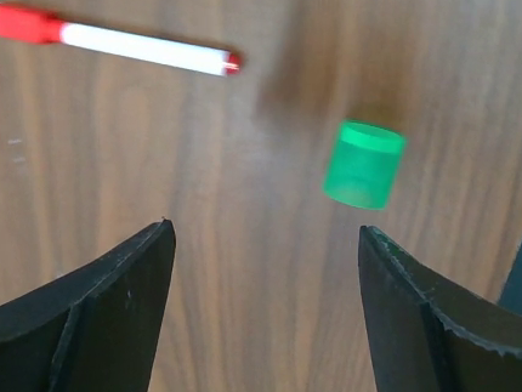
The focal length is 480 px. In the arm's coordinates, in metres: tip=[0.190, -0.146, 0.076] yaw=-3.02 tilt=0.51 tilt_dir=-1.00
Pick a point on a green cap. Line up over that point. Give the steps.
Green cap: at (363, 164)
Where the gripper would land: (303, 160)
Error right in the picture ~ 0.027 m
Error up in the picture ~ 0.008 m
Picture right, in the arm's axes = (cos(yaw), sin(yaw)) = (cos(-3.02), sin(-3.02)) = (-0.993, -0.121)
Picture up, in the arm's axes = (-sin(yaw), cos(yaw)) = (0.121, -0.993)
Move = error right * picture right + error up * picture up = 0.027 * (-0.993, -0.121) + 0.008 * (0.121, -0.993) = (-0.026, -0.011) m
Target = tip + move = (0.190, -0.146) + (-0.026, -0.011) = (0.164, -0.157) m
Distance to move = sqrt((-0.026)**2 + (-0.011)**2) = 0.028 m
Lined up already (within 0.02 m)? 0.028 >= 0.02, so no
